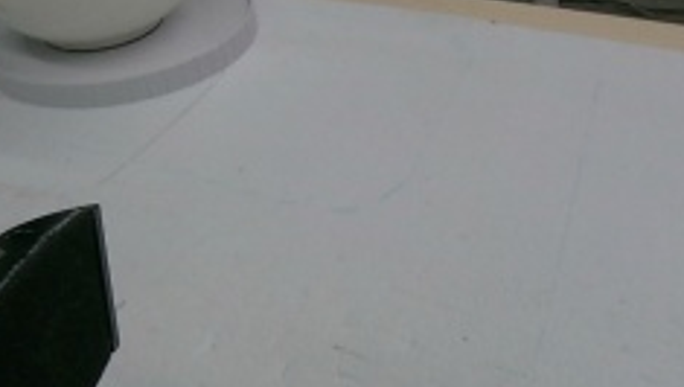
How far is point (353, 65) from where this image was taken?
366 millimetres

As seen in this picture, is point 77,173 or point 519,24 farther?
point 519,24

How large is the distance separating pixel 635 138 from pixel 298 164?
16.2 centimetres

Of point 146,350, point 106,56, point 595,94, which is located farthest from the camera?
point 106,56

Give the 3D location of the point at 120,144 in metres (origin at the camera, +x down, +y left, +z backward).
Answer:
(-0.025, 0.111, -0.317)

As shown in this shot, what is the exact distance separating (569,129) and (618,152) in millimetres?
27

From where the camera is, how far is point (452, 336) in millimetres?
220

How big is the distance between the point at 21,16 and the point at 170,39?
0.078 meters

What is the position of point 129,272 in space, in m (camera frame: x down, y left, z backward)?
(0.031, 0.084, -0.250)

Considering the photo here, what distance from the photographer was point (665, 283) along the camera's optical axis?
0.234 metres

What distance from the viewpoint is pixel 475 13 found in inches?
17.45

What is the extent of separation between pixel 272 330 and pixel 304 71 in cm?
18.3

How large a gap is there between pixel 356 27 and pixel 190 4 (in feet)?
0.353

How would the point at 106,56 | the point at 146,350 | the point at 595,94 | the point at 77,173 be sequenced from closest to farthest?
the point at 146,350 → the point at 77,173 → the point at 595,94 → the point at 106,56

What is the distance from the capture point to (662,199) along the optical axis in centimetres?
26.9

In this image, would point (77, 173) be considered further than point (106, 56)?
No

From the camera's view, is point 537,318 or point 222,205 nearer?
point 537,318

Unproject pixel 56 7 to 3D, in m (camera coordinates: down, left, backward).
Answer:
(-0.096, 0.147, -0.325)

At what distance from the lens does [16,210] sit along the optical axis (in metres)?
0.282

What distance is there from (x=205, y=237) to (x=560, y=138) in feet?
0.568

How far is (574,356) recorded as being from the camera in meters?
0.212

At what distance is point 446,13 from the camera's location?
0.414 meters

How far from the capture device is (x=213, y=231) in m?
0.266
